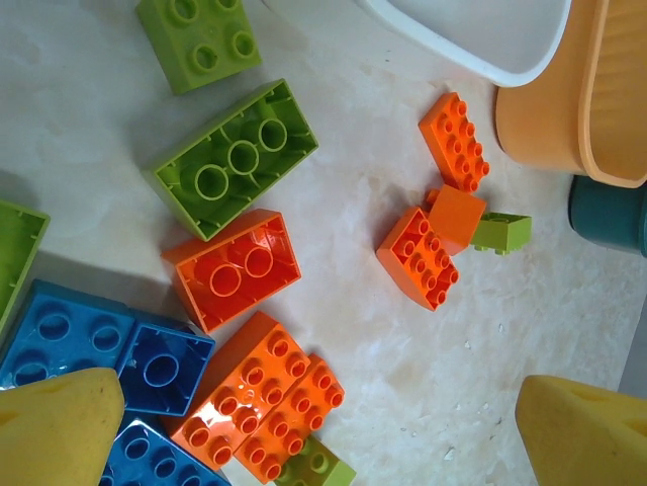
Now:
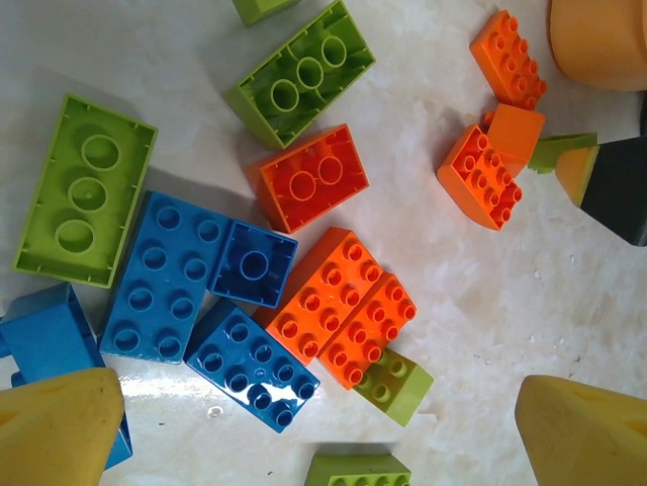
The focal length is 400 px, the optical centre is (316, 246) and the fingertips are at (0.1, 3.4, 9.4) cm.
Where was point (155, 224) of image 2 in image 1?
[35, 334]
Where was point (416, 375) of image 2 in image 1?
[338, 471]
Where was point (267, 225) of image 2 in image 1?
[183, 315]
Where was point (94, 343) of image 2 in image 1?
out of view
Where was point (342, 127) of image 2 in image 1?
[275, 216]
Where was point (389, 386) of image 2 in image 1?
[308, 482]
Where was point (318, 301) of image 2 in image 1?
[235, 403]
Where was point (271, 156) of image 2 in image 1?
[191, 246]
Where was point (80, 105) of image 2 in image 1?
out of view
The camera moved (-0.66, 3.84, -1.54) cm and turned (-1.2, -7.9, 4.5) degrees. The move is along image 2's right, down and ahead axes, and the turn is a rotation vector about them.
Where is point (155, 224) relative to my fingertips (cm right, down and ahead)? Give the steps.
Same point in image 1: (35, 334)
Lens distortion: small
Without the rotation = (35, 334) rotated by (1.2, 7.9, -4.5) degrees = (118, 337)
Disparity in y = 337 − 224 = 113 px
Pixels from centre = 337 − 246 = 91 px
Depth = (focal length × move down − pixels from centre × move ahead) ÷ disparity = (400 × 3.84 − 91 × (-1.54)) ÷ 113 = (1536 − (-140.14)) ÷ 113 = 1676.14 ÷ 113 = 14.8 cm
Right of the camera = (x − centre x) × depth ÷ focal length = (155 − 316) × 14.8 ÷ 400 = -6.0 cm
Down from the camera = (y − centre y) × depth ÷ focal length = (224 − 246) × 14.8 ÷ 400 = -0.8 cm
Offset = (right, down, depth) − fingertips = (-6.0, -0.8, 14.8) − (0.1, 3.4, 9.4) = (-6.1, -4.2, 5.4) cm
Between the fingers? no
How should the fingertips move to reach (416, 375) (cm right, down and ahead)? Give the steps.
Same point in image 1: (338, 471)
Lens distortion: small
Without the rotation = (338, 471) rotated by (1.2, 7.9, -4.5) degrees = (411, 460)
Disparity in y = 460 − 375 = 85 px
Pixels from centre = 460 − 246 = 214 px
Depth = (focal length × move down − pixels from centre × move ahead) ÷ disparity = (400 × 3.84 − 214 × (-1.54)) ÷ 85 = (1536 − (-329.56)) ÷ 85 = 1865.56 ÷ 85 = 21.9 cm
Right of the camera = (x − centre x) × depth ÷ focal length = (416 − 316) × 21.9 ÷ 400 = 5.5 cm
Down from the camera = (y − centre y) × depth ÷ focal length = (375 − 246) × 21.9 ÷ 400 = 7.1 cm
Offset = (right, down, depth) − fingertips = (5.5, 7.1, 21.9) − (0.1, 3.4, 9.4) = (5.4, 3.7, 12.5) cm
Between the fingers? no
